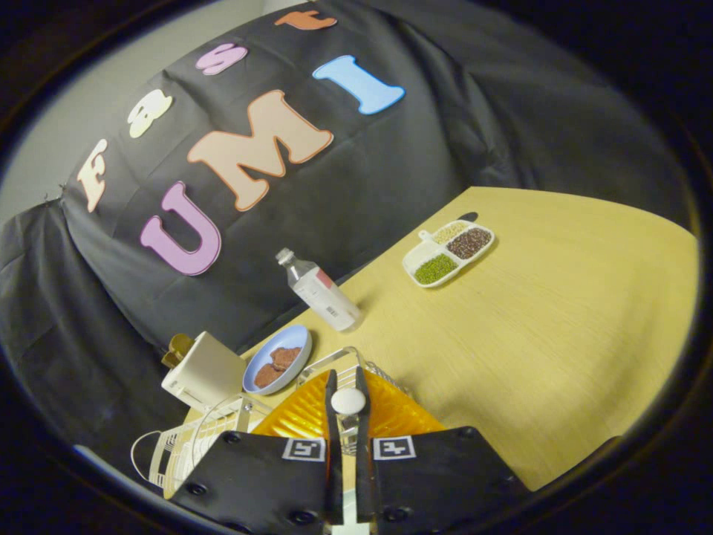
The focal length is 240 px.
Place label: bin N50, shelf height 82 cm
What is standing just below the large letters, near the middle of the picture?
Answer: A clear plastic bottle
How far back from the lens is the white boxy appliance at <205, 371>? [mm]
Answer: 398 millimeters.
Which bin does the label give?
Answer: The label gives bin N50.
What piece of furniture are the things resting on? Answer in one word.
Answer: Table
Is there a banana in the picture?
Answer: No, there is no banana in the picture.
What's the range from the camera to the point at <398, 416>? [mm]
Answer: 86 millimeters.
